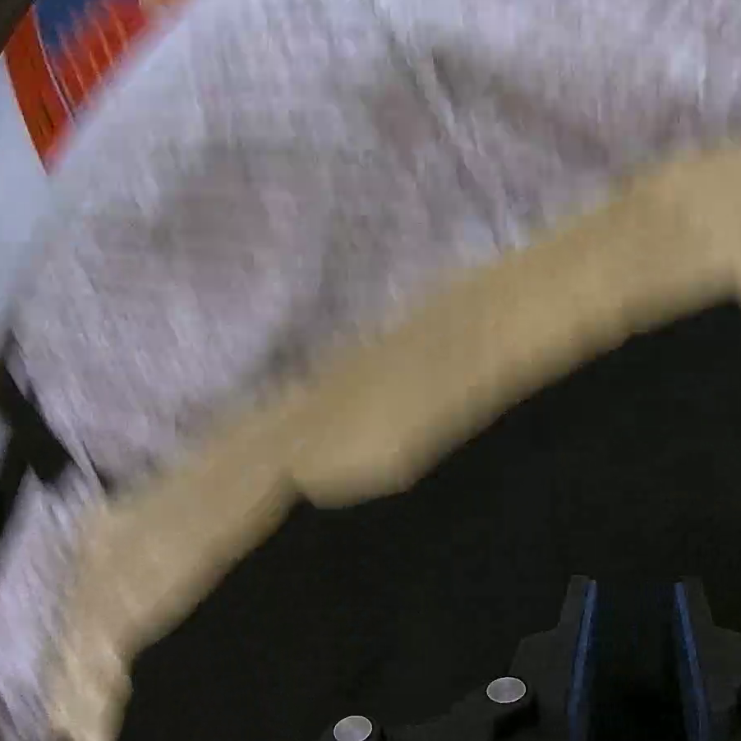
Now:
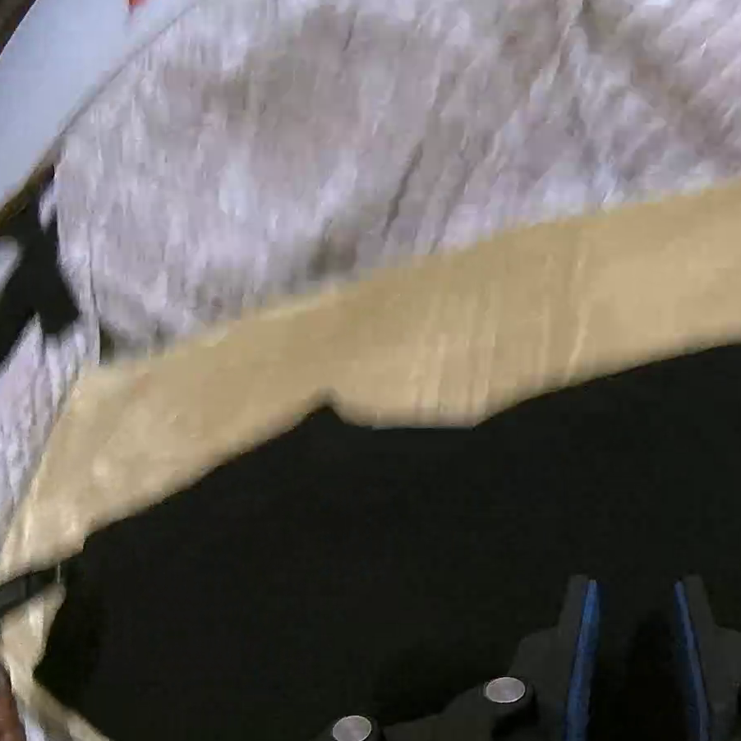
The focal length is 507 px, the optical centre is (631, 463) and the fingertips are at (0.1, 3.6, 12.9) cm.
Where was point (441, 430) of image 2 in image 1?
[398, 493]
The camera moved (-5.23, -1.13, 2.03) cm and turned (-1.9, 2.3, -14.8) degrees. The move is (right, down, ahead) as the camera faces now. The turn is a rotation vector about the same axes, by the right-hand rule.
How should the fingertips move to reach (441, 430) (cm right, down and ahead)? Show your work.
In image 1: (398, 493)
Lens distortion: too large to triangulate
Depth ≈ 23.1 cm
Right of the camera ≈ -9.1 cm
Down from the camera ≈ -1.5 cm
From the fingertips = (right, down, depth) - fingertips = (-9.1, -1.5, 23.1) - (0.1, 3.6, 12.9) = (-9.2, -5.1, 10.2) cm
Between the fingers? no
